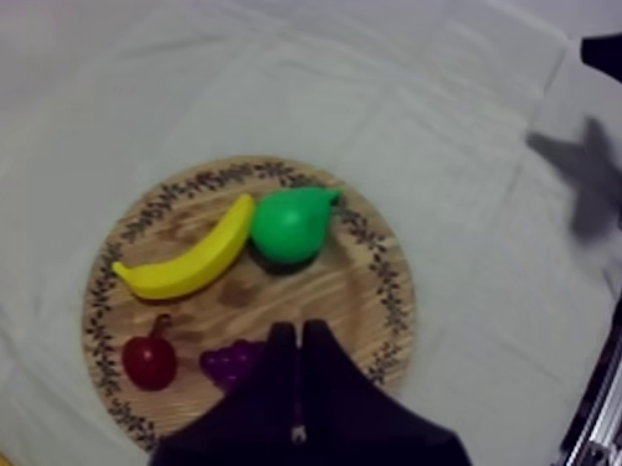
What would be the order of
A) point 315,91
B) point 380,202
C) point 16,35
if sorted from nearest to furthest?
point 380,202
point 315,91
point 16,35

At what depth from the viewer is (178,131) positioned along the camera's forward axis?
540 millimetres

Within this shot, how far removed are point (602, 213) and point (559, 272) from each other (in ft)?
0.332

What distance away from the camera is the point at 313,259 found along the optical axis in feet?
1.541

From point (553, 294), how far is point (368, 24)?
41.2 cm

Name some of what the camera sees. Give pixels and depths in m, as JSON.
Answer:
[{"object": "grapes", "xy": [229, 362], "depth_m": 0.393}]

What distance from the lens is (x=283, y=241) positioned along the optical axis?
0.424 m

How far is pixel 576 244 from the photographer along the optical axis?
0.466 meters

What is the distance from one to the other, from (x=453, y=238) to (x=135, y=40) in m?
0.498

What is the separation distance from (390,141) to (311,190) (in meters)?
0.133

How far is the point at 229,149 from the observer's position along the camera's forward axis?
0.526 meters

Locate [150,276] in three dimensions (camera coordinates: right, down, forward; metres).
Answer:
(-0.151, 0.042, 0.435)

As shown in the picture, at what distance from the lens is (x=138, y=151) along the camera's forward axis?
0.531m

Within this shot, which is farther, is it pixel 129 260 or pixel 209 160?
pixel 209 160

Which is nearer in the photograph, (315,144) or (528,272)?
(528,272)

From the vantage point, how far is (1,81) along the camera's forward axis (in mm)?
600

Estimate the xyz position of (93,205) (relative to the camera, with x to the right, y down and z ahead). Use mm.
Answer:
(-246, -32, 506)

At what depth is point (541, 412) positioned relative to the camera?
0.401 m
